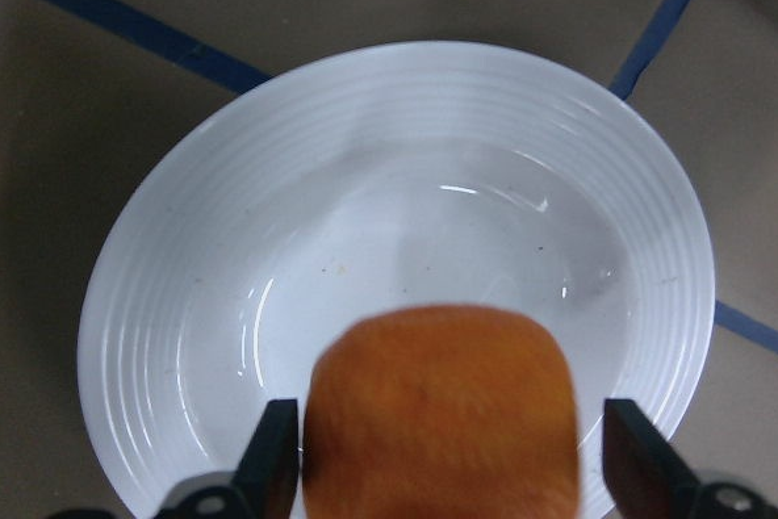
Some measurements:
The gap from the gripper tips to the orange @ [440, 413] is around 0.8in.
